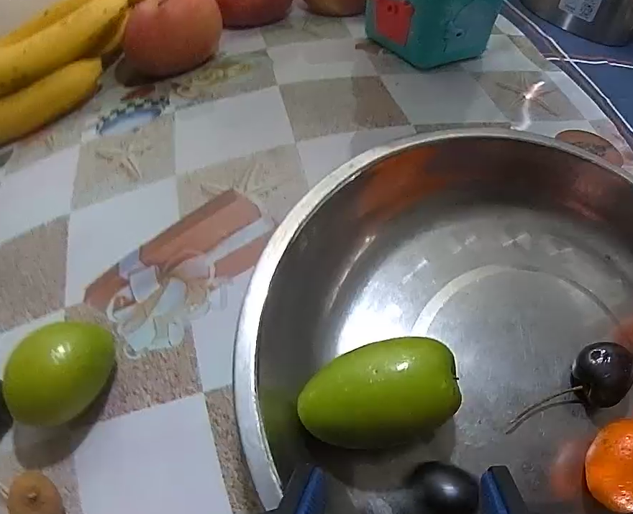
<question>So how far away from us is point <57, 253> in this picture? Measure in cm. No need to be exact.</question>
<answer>21 cm</answer>
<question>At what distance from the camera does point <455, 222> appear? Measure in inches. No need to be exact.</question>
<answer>8 in</answer>
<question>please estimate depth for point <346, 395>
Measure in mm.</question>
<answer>134 mm</answer>
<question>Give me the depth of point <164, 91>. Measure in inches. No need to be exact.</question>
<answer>11 in</answer>
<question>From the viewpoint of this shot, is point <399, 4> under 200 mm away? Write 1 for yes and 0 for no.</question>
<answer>0</answer>
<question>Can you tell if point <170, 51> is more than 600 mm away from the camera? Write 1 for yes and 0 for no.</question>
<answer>0</answer>
